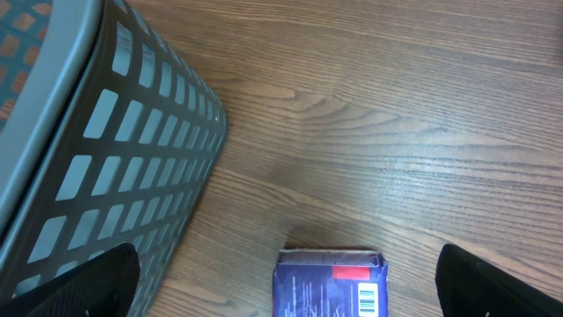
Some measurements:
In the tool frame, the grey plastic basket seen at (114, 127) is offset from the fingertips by 10 centimetres to the left, 2 centimetres up and 8 centimetres forward.
